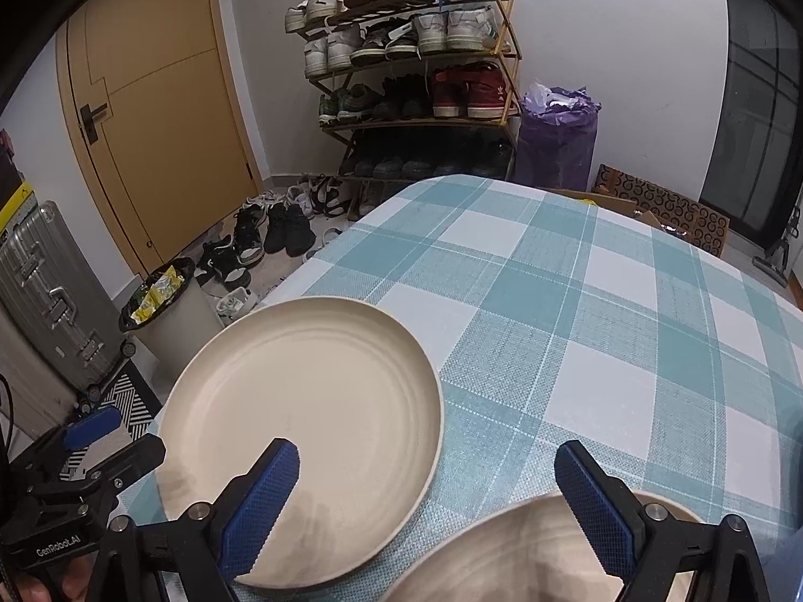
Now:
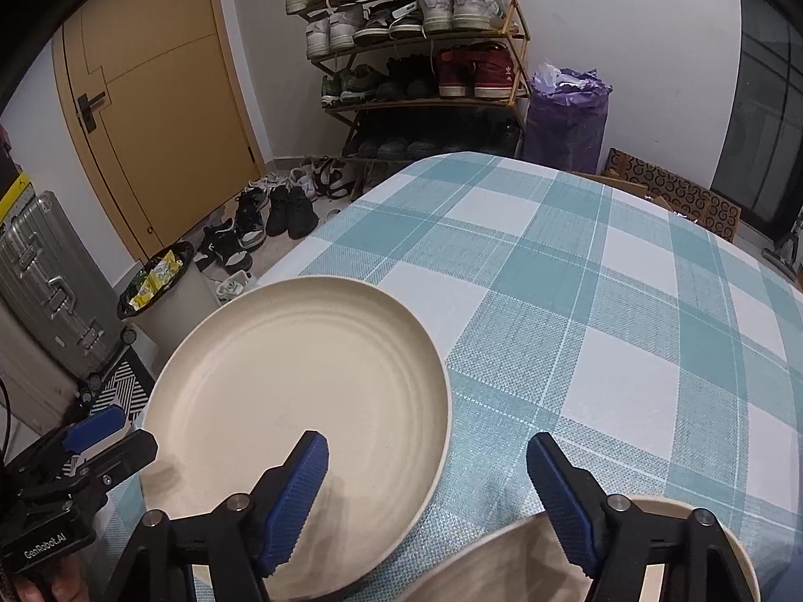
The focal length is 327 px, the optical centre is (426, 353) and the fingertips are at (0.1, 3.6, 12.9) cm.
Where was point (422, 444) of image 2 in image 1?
[418, 448]
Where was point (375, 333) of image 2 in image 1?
[375, 349]
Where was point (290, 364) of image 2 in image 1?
[296, 378]
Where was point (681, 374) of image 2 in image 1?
[658, 381]
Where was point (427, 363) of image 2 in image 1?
[423, 376]
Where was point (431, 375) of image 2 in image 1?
[426, 387]
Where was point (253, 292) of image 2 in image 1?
[259, 312]
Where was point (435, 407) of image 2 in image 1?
[429, 415]
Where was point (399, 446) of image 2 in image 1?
[397, 450]
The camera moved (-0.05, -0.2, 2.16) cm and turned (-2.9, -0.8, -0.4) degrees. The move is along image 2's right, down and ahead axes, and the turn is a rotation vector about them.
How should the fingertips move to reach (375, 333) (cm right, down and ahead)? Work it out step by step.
Match in image 1: (375, 349)
Lens distortion: small
Corrected for the turn = (375, 349) rotated by (2.9, 0.8, 0.4) degrees = (380, 332)
Disparity in x = 380 − 375 = 5 px, too small to triangulate
Depth by eye ≈ 19.5 cm
Right of the camera = (x − centre x) × depth / focal length = (375 − 426) × 19.5 / 327 = -3.0 cm
Down from the camera = (y − centre y) × depth / focal length = (333 − 353) × 19.5 / 327 = -1.2 cm
From the fingertips = (right, down, depth) − fingertips = (-3.0, -1.2, 19.5) − (0.1, 3.6, 12.9) = (-3.1, -4.8, 6.6) cm
Between the fingers? no
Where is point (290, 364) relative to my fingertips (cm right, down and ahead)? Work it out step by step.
Match in image 1: (296, 378)
Lens distortion: too large to triangulate
Depth by eye ≈ 19.3 cm
Right of the camera ≈ -8.6 cm
Down from the camera ≈ 0.7 cm
From the fingertips = (right, down, depth) − fingertips = (-8.6, 0.7, 19.3) − (0.1, 3.6, 12.9) = (-8.7, -2.9, 6.4) cm
Between the fingers? no
